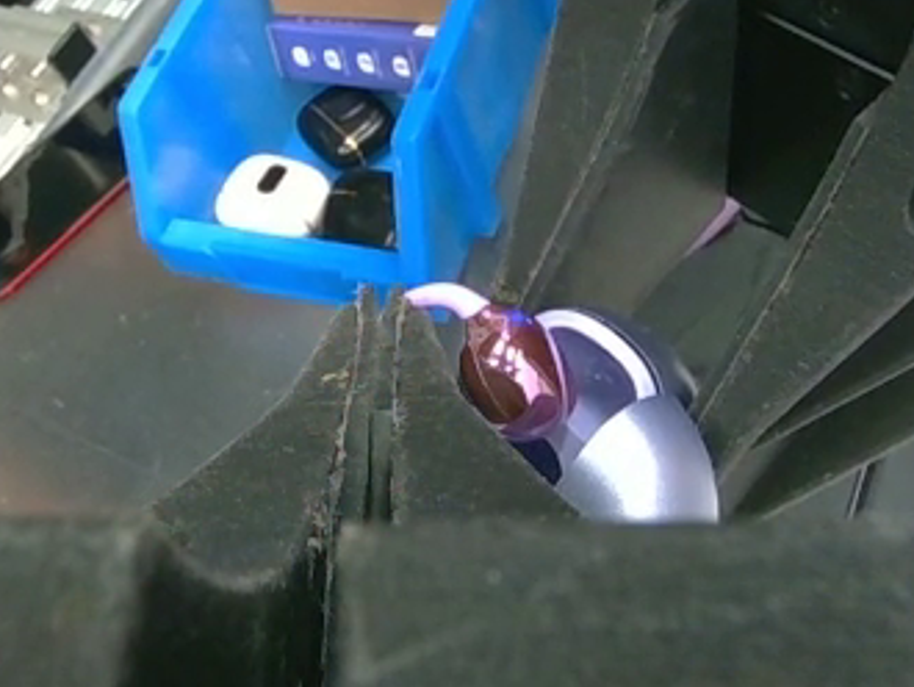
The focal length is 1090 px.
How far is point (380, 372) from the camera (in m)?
0.118
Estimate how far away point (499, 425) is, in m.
0.140
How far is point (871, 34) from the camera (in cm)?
15.3
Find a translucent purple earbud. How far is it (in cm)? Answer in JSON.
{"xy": [513, 375], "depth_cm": 14.1}
